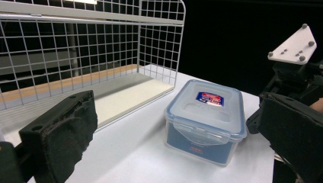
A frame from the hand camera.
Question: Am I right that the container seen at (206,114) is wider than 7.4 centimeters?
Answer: Yep.

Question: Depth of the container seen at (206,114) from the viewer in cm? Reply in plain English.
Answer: 27.2 centimeters, roughly.

